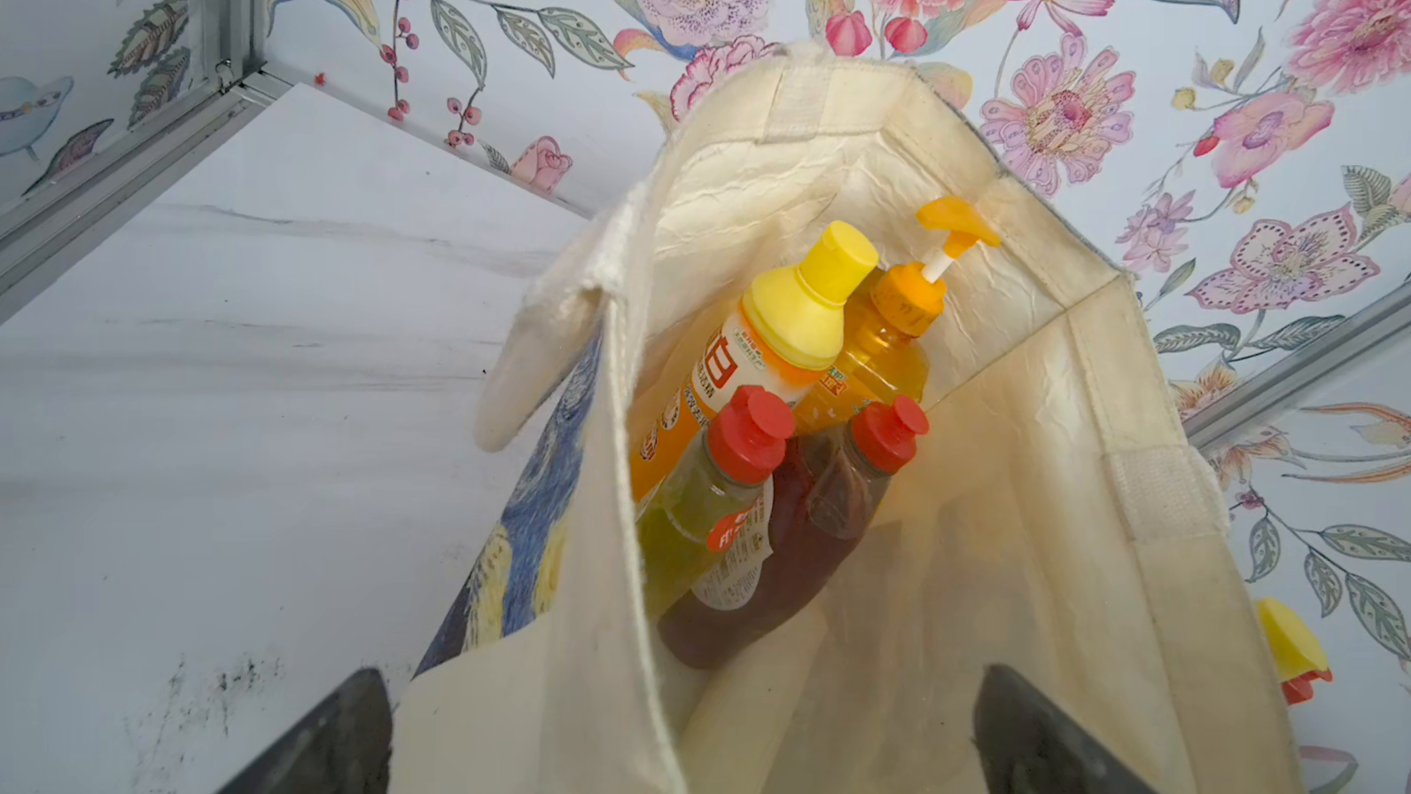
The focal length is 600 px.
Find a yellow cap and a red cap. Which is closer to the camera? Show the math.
Yellow cap: pixel (1294, 646), depth ≈ 23.8 cm
Red cap: pixel (751, 431), depth ≈ 21.6 cm
Comparison: 21.6 < 23.8
Answer: red cap
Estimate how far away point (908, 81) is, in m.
0.289
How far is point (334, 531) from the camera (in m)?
0.322
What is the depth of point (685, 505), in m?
0.230
